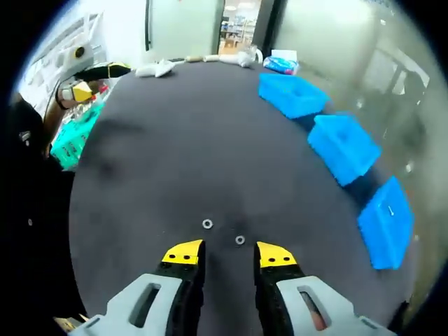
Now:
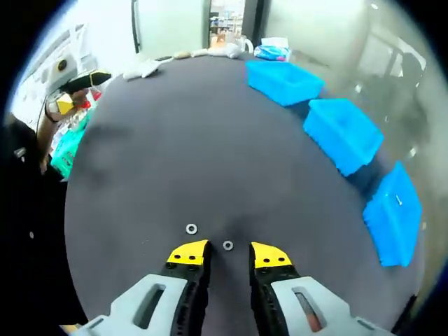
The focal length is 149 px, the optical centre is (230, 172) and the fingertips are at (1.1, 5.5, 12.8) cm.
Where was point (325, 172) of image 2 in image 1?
[324, 182]
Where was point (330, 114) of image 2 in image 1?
[333, 129]
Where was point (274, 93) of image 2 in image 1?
[283, 105]
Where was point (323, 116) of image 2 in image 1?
[326, 131]
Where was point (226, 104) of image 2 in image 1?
[238, 113]
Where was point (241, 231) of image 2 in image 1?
[248, 230]
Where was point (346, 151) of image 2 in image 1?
[345, 163]
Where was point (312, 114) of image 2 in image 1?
[317, 128]
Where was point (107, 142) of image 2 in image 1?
[118, 137]
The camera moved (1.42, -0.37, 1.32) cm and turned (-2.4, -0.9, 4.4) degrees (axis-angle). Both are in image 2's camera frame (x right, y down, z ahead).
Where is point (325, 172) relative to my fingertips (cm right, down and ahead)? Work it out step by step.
Match in image 1: (324, 182)
Lens distortion: too large to triangulate
Estimated depth ≈ 17.2 cm
Right of the camera ≈ 12.8 cm
Down from the camera ≈ 0.0 cm
From the fingertips = (right, down, depth) - fingertips = (12.8, 0.0, 17.2) - (1.1, 5.5, 12.8) = (11.7, -5.5, 4.4) cm
Would closing now pinch that exact spot? no
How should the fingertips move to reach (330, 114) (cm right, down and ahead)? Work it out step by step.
Match in image 1: (333, 129)
Lens distortion: too large to triangulate
Estimated depth ≈ 21.6 cm
Right of the camera ≈ 18.7 cm
Down from the camera ≈ -10.9 cm
From the fingertips = (right, down, depth) - fingertips = (18.7, -10.9, 21.6) - (1.1, 5.5, 12.8) = (17.6, -16.4, 8.8) cm
Would closing now pinch that exact spot? no
